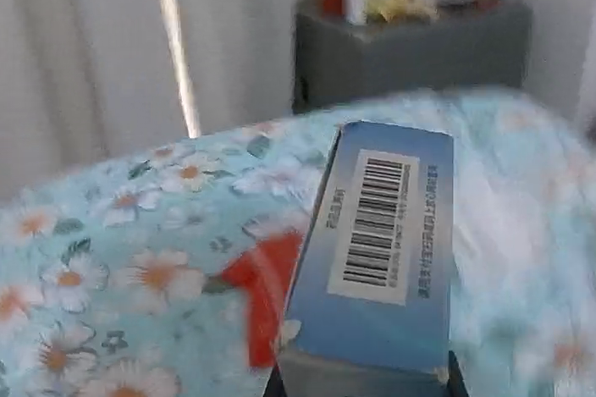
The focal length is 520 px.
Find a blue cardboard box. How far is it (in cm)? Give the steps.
Position in the image: (366, 311)
Endpoints: (286, 305), (448, 337)
Size in pixels = √((448 - 286)² + (337 - 305)²) = 165 px
Physical size ≈ 2.9 cm
Distance = focal length × physical size / size in pixels = 520 × 2.9 / 165 = 9.1 cm
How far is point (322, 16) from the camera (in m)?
1.075
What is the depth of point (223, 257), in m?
0.364
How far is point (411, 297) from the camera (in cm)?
9.3
